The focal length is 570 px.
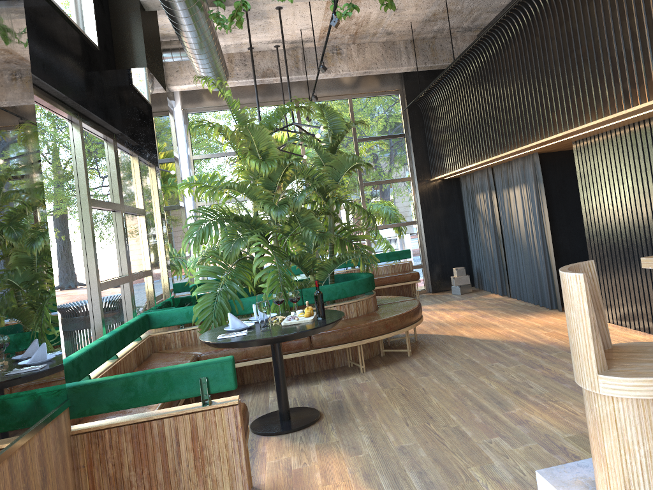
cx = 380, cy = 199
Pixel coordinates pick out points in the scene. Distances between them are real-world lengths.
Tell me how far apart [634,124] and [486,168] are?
12.0ft

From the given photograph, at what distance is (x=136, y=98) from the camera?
223 inches

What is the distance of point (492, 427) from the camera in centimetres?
369

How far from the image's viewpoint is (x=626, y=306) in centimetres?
579

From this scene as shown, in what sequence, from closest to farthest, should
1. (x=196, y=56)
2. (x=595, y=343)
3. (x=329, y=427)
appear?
(x=595, y=343)
(x=329, y=427)
(x=196, y=56)

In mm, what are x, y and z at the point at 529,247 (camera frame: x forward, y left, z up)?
(7763, -2045, -660)

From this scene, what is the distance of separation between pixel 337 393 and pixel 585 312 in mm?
3116

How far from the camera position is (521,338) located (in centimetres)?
598

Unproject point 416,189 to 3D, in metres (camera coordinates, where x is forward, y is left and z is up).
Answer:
(10.42, -0.67, 0.18)

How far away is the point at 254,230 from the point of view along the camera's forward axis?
5882mm

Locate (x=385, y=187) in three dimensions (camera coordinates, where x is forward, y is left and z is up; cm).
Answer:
(1043, -9, 22)

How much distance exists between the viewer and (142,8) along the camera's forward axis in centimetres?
587

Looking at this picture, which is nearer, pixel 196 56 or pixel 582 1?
pixel 582 1

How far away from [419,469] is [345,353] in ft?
8.79

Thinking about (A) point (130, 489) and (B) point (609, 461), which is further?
(A) point (130, 489)

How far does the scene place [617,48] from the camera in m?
4.62

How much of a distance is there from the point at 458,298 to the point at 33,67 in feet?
23.1

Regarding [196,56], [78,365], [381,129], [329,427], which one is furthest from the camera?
[381,129]

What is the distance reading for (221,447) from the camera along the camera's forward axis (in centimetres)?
280

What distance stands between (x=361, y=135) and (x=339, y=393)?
6.22 metres

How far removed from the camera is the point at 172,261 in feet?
19.0

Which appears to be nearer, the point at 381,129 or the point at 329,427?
the point at 329,427

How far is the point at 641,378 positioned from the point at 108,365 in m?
3.69
